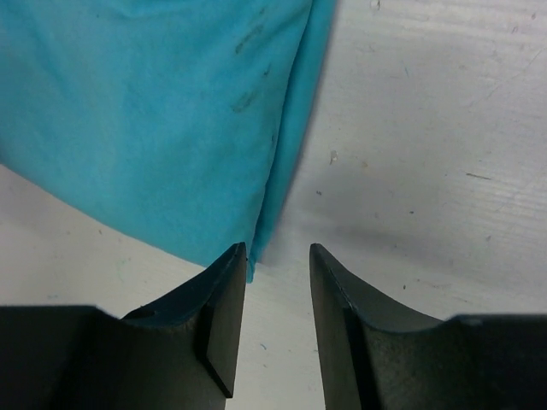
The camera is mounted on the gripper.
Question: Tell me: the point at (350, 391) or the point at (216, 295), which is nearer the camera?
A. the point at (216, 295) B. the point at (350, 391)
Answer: B

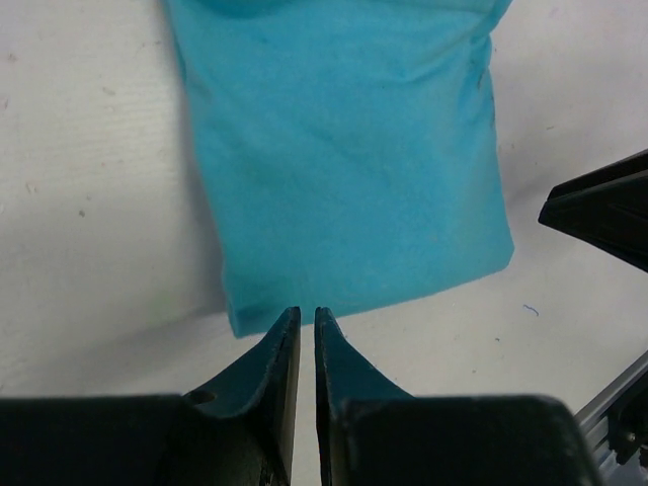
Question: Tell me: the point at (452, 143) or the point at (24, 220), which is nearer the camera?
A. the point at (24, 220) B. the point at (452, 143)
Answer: A

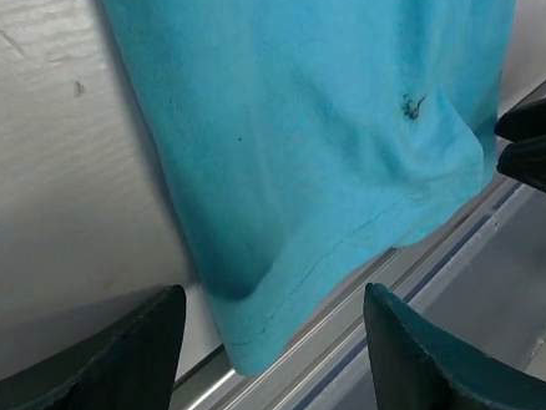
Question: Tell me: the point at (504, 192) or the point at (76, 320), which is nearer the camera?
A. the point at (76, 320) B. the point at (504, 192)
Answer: A

